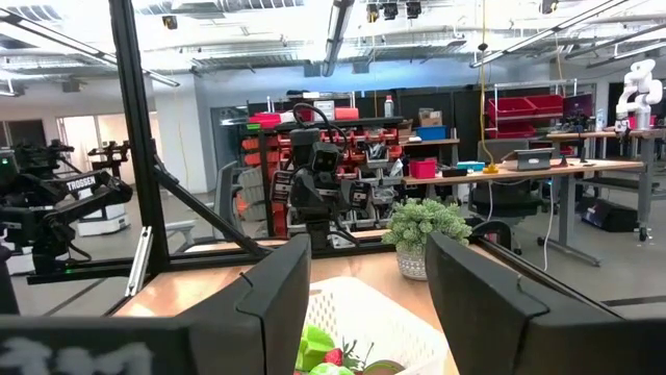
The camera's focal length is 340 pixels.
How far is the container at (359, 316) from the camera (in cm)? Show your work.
Actual span ≈ 7.1 cm
Opposite edges: (362, 353), (394, 301)
Span in pixels = sqrt((394 - 362)^2 + (353 - 301)^2) = 61 px
Distance from the camera = focal length * actual span / span in pixels = 340 * 7.1 / 61 = 39.6 cm
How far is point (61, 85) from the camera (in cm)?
446.4
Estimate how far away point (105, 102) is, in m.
4.515
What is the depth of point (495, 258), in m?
0.679
